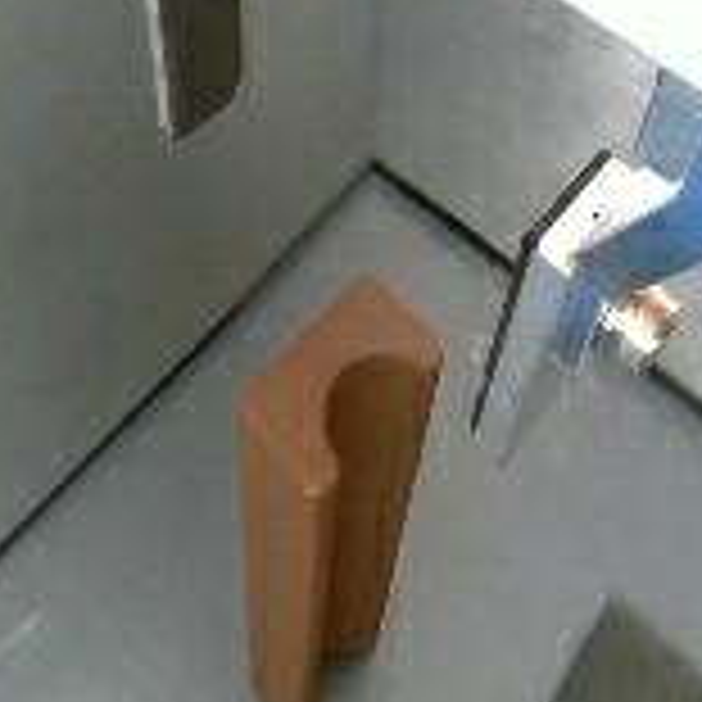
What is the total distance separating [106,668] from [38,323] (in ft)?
0.379

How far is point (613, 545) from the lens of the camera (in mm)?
331

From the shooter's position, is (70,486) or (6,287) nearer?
(6,287)

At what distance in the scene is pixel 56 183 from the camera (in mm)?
308

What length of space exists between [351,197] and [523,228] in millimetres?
100

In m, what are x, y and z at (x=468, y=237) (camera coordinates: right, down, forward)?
(0.067, -0.049, 0.418)

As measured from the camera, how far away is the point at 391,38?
428mm

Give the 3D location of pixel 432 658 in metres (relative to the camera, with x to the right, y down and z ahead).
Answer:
(0.034, 0.097, 0.297)

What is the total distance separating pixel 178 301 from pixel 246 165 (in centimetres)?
6.7

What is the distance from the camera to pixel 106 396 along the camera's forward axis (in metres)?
0.323

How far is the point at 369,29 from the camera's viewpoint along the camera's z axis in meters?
0.428

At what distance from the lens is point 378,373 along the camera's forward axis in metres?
0.183

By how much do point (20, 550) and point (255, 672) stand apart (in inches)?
4.65

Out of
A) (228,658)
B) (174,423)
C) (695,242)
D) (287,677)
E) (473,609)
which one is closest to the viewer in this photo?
(695,242)

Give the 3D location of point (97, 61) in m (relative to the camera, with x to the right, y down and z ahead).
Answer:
(-0.117, -0.100, 0.320)

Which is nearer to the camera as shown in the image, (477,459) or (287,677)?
(287,677)

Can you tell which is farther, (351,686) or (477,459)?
(477,459)

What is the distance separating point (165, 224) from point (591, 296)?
26.9cm

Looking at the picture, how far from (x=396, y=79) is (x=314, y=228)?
3.32 inches

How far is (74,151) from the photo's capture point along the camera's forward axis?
1.028 ft

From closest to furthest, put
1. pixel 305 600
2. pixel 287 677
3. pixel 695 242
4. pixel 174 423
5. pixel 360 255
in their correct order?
1. pixel 695 242
2. pixel 305 600
3. pixel 287 677
4. pixel 174 423
5. pixel 360 255

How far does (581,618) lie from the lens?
31.2 cm

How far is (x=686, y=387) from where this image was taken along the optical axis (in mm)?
366
